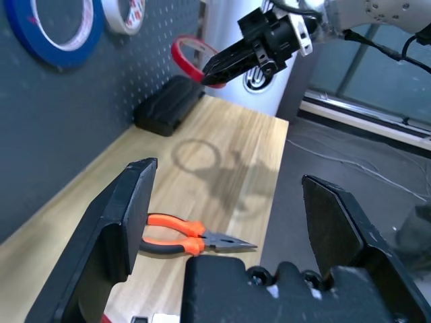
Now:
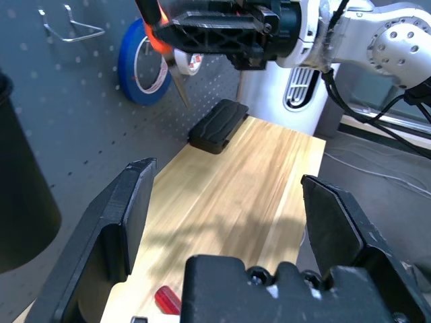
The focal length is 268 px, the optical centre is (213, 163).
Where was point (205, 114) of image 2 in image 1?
[154, 90]
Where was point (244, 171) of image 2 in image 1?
[200, 155]
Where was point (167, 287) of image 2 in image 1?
hidden
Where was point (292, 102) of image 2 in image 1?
[253, 83]
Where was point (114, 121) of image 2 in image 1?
[11, 85]
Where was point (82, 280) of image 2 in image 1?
on the gripper
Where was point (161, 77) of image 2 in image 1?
[85, 31]
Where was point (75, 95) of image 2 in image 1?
out of view
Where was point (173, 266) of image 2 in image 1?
hidden
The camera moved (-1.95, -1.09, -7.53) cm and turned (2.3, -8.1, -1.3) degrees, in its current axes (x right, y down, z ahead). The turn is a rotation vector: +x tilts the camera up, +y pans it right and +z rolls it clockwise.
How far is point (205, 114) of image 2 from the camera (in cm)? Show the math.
Match in image 1: (154, 90)
Lens distortion: small
With the camera's turn undone = (154, 90) rotated by (-2.3, 8.1, 1.3) degrees = (195, 102)
Shift in y = 102 - 114 = -12 px
Pixels from centre = 102 - 163 = -61 px
Depth = (focal length · move down - pixels from centre · move ahead) / shift = (268 · (-1.09) - (-61) · (-7.53)) / (-12) = (-292.12 - 459.33) / (-12) = -751.45 / (-12) = 62.6 cm
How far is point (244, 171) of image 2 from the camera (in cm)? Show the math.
Match in image 1: (200, 155)
Lens distortion: small
With the camera's turn undone = (200, 155) rotated by (-2.3, 8.1, 1.3) degrees = (238, 166)
Shift in x = 238 - 244 = -6 px, too small to triangulate
Depth by eye ≈ 54.2 cm
